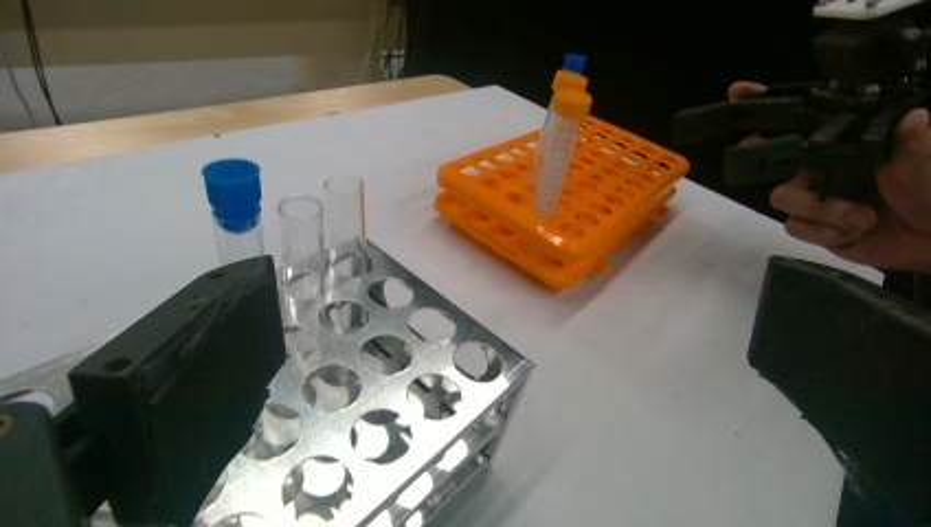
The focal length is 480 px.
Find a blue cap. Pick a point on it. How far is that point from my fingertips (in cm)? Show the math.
Where the fingertips would meet: pixel (507, 272), depth ~ 11.2 cm
Blue cap: pixel (231, 174), depth ~ 14.2 cm
Forward = object depth - fingertip depth = 14.2 - 11.2 = 3.0 cm
Right of the fingertips ~ -8.0 cm
Down from the fingertips ~ -2.9 cm
Distance = sqrt(forward**2 + right**2 + down**2) = sqrt(3.0**2 + (-8.0)**2 + (-2.9)**2) = 9.0 cm
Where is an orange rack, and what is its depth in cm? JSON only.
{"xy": [624, 170], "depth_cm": 41.2}
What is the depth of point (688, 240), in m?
0.435
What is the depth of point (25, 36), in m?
1.187
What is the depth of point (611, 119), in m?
1.223
